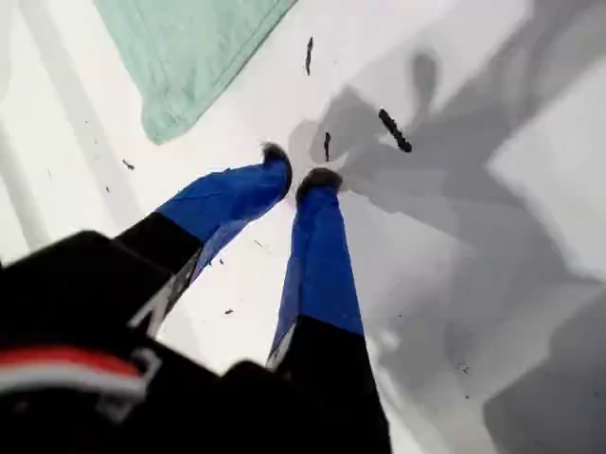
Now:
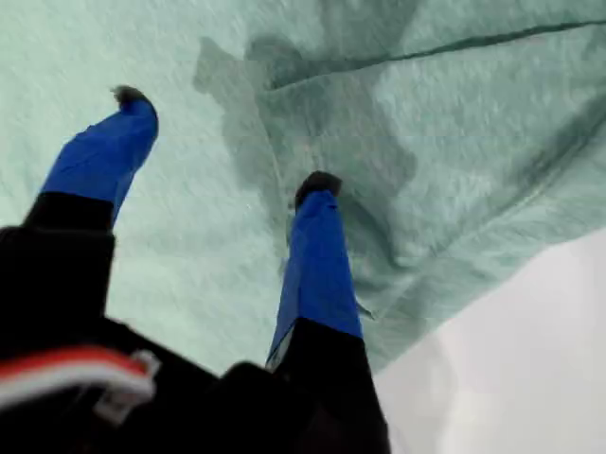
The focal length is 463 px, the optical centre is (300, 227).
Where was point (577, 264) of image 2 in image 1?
out of view
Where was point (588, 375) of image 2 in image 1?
out of view
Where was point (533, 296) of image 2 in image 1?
out of view
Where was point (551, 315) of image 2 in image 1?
out of view
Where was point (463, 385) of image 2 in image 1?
out of view
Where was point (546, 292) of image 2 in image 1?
out of view
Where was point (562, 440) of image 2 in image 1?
out of view
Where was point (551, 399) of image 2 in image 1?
out of view
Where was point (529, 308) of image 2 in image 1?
out of view
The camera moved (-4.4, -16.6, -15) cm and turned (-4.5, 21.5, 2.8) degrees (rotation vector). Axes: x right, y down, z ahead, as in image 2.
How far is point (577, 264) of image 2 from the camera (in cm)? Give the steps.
Match in image 1: out of view, so can't triangulate
Estimated depth ≈ 20.2 cm
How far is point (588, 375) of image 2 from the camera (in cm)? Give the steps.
Match in image 1: out of view, so can't triangulate
Estimated depth ≈ 22.3 cm
